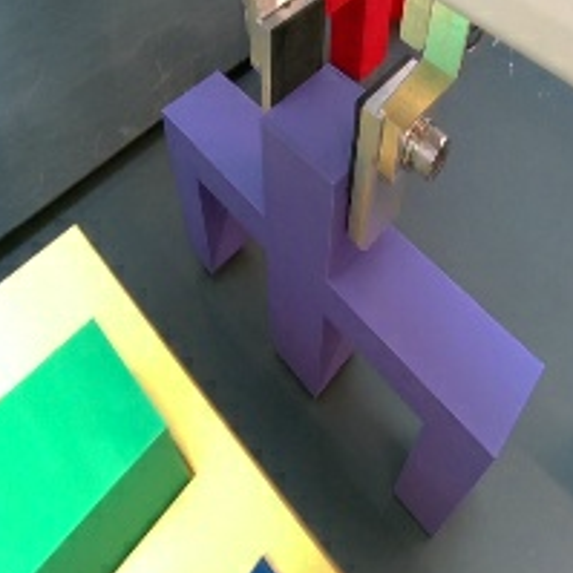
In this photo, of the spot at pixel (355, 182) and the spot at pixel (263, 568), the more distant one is the spot at pixel (355, 182).
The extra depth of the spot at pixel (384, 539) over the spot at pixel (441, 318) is 1 in.
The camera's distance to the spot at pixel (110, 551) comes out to 5 in.
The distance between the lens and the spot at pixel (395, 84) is 5 in.
